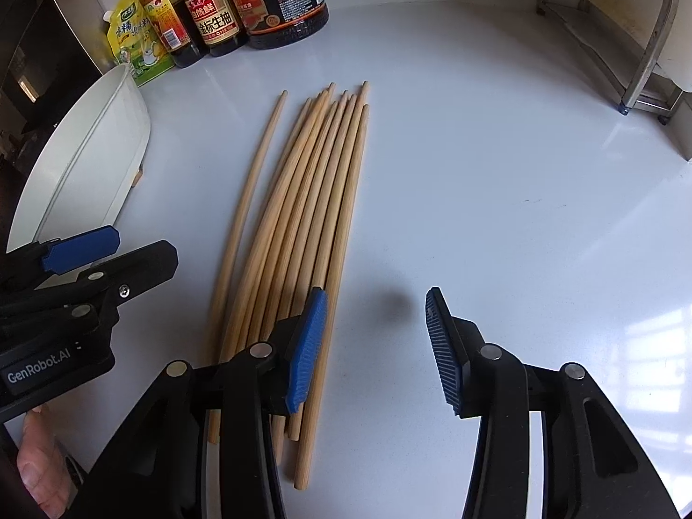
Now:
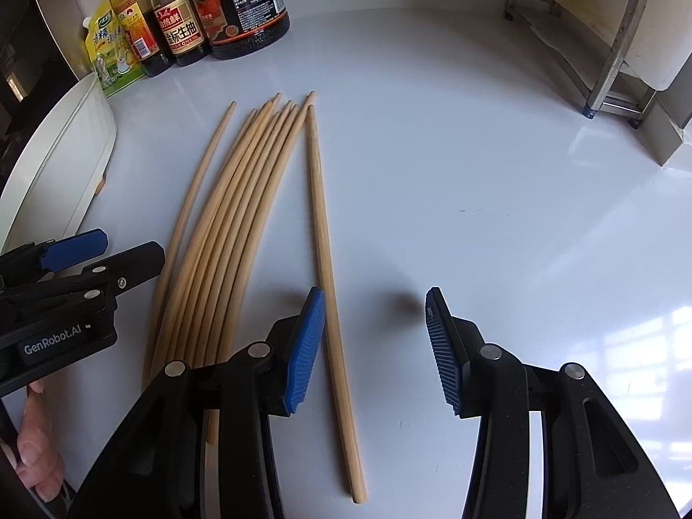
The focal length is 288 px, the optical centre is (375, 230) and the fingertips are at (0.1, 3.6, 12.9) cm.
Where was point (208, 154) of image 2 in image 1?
[264, 143]
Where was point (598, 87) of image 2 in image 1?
[632, 86]
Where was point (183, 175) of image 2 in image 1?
[236, 163]
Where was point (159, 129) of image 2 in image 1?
[194, 121]
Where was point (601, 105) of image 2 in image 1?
[635, 103]
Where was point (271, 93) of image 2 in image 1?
[324, 83]
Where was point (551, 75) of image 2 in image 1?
[586, 72]
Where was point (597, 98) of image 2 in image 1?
[631, 96]
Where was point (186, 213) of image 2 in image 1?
[246, 202]
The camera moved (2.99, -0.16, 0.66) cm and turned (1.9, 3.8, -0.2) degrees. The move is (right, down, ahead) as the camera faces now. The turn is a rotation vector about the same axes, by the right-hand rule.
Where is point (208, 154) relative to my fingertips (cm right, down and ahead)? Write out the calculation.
In image 1: (264, 143)
Lens distortion: too large to triangulate
Estimated depth ≈ 17.8 cm
Right of the camera ≈ -12.1 cm
Down from the camera ≈ -5.5 cm
From the fingertips = (right, down, depth) - fingertips = (-12.1, -5.5, 17.8) - (0.1, 3.6, 12.9) = (-12.2, -9.1, 4.9) cm
Between the fingers? no
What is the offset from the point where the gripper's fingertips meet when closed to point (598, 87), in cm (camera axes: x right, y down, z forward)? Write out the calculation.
In image 1: (632, 86)
Lens distortion: too large to triangulate
Estimated depth ≈ 15.9 cm
Right of the camera ≈ 18.1 cm
Down from the camera ≈ -11.7 cm
From the fingertips = (right, down, depth) - fingertips = (18.1, -11.7, 15.9) - (0.1, 3.6, 12.9) = (18.0, -15.3, 3.0) cm
Between the fingers? no
